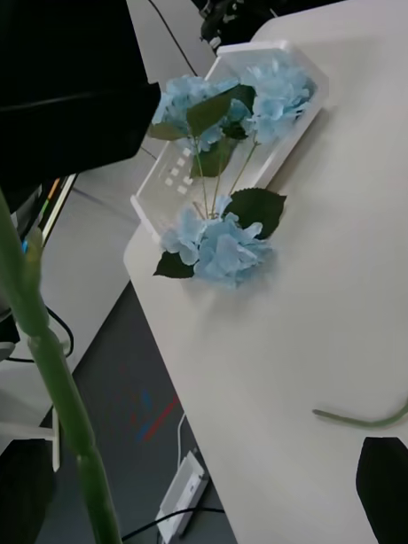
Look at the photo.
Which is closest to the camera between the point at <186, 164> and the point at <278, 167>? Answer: The point at <278, 167>
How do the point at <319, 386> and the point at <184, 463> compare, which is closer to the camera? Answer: The point at <319, 386>
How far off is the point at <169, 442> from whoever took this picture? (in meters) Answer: ~1.679 m
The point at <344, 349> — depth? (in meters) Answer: ~0.386 m
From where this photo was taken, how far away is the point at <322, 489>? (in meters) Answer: ~0.348 m
